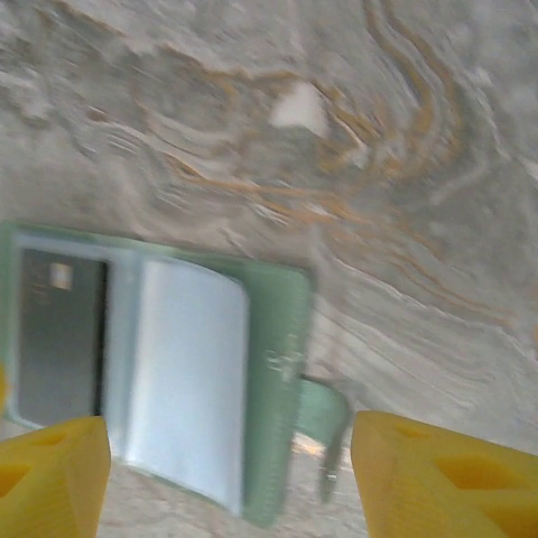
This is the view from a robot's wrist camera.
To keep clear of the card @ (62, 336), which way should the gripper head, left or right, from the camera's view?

right

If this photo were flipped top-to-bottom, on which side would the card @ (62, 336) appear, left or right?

left

